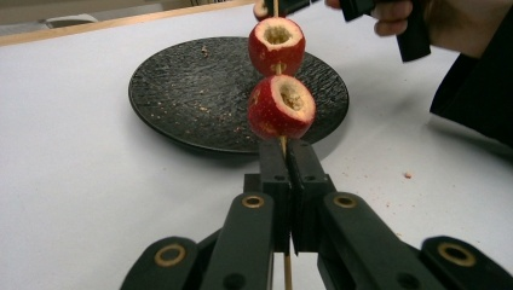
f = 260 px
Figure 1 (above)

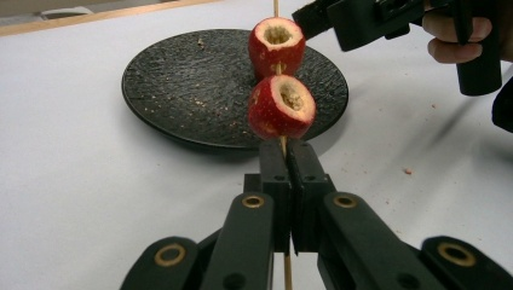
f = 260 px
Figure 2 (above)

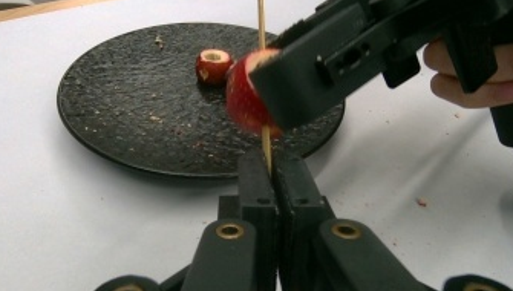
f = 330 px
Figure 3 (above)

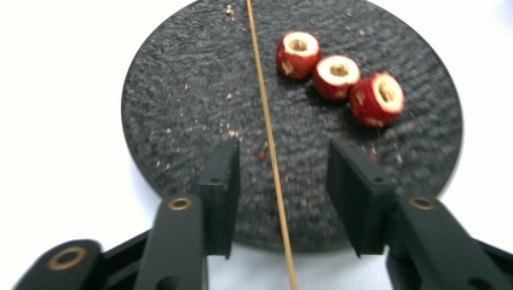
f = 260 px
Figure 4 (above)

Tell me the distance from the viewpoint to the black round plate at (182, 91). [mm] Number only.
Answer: 169
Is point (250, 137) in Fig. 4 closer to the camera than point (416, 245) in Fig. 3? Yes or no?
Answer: Yes
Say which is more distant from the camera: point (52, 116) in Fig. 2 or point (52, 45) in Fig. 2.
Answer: point (52, 45) in Fig. 2
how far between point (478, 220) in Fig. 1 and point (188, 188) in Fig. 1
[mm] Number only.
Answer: 208
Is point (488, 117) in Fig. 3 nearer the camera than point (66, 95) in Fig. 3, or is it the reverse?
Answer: point (66, 95) in Fig. 3
